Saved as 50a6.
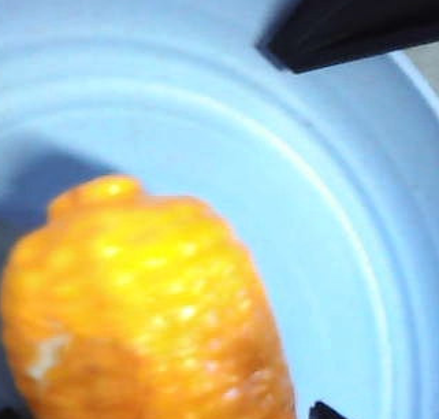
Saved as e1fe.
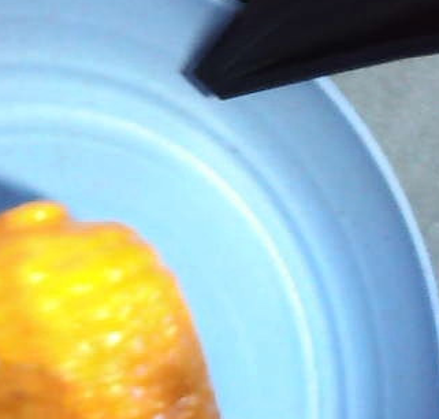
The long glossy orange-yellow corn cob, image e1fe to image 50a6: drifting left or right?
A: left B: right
B
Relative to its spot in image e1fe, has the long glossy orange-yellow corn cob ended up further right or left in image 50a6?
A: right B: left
A
